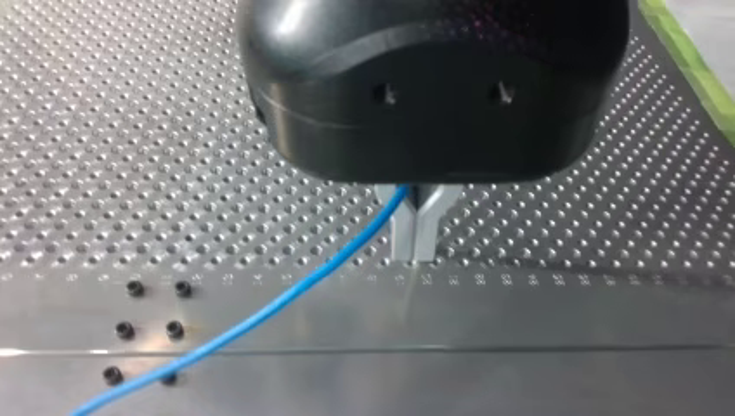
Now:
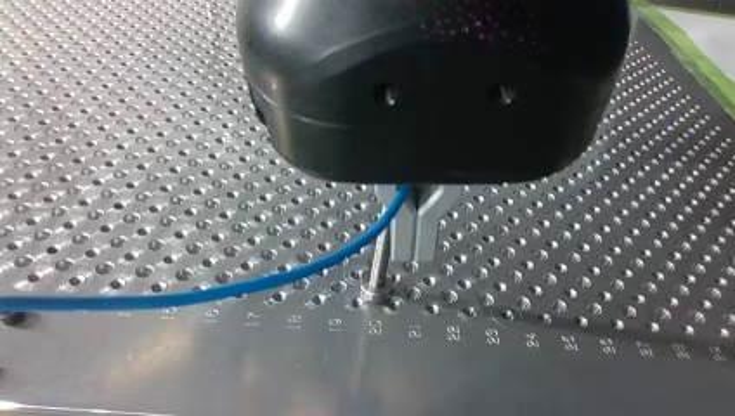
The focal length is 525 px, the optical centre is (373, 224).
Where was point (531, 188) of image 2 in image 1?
hidden
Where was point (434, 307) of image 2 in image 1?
[464, 261]
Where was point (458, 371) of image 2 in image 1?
[486, 305]
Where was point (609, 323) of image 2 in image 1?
[585, 263]
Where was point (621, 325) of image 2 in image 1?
[593, 264]
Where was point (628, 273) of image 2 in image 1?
[599, 223]
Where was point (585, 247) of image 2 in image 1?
[567, 205]
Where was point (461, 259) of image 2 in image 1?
[479, 222]
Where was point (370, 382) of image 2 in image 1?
[429, 316]
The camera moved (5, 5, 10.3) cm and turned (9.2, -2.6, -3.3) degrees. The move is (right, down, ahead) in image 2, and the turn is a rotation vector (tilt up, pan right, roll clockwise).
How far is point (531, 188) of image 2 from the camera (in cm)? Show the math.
Match in image 1: hidden, so can't triangulate
Estimated depth ≈ 37.3 cm
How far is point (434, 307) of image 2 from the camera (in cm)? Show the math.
Match in image 1: (464, 261)
Lens distortion: small
Without the rotation = (464, 261) rotated by (-9.2, 2.6, 3.3) degrees = (487, 354)
Parallax in x = 487 - 434 = 53 px
Pixels from centre = 487 - 373 = 114 px
Depth = (focal length × move right - pixels from centre × move ahead) / parallax = (525 × 5 - 114 × 10.3) / 53 = (2625 - 1174.2) / 53 = 1450.8 / 53 = 27.4 cm
